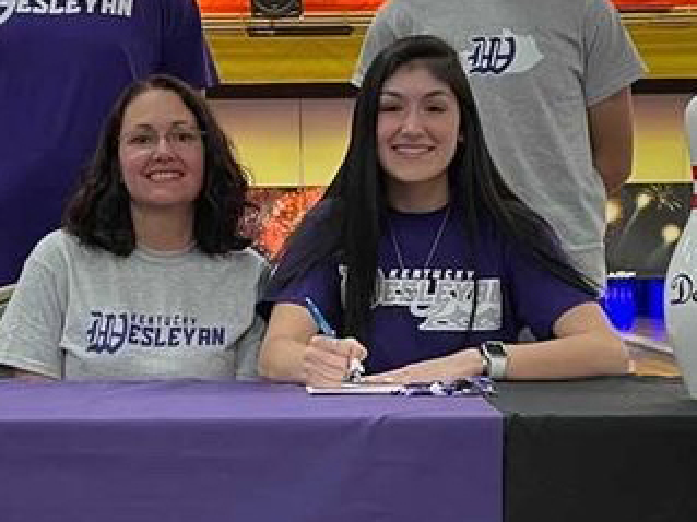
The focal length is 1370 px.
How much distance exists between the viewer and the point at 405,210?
6.46 feet

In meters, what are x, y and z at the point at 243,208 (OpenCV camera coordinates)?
(-0.16, -0.08, 2.12)

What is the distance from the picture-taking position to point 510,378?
5.58ft

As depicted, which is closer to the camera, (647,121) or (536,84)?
(536,84)

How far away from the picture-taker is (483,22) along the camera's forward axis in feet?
7.98

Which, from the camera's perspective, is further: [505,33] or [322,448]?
[505,33]

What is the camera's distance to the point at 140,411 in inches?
53.8

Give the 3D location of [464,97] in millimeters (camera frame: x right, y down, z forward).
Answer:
(166, -235, 1967)

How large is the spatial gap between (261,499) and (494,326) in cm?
69

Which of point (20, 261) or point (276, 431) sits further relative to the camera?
point (20, 261)

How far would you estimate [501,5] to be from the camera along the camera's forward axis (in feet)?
8.05

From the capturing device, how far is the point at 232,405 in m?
1.40

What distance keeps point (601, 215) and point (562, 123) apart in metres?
0.20

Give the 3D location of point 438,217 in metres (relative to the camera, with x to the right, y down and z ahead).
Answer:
(0.13, -0.06, 1.97)

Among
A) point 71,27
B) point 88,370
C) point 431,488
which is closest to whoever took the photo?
point 431,488

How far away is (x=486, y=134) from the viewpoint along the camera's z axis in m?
2.41

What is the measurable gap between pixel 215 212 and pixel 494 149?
58 centimetres

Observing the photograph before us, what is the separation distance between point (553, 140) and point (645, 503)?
1167mm

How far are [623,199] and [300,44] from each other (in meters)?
3.08

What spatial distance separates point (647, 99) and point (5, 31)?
935 cm

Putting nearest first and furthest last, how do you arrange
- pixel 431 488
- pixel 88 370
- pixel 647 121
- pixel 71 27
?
pixel 431 488 → pixel 88 370 → pixel 71 27 → pixel 647 121

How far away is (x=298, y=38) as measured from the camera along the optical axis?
34.1 feet

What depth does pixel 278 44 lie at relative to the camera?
1040cm
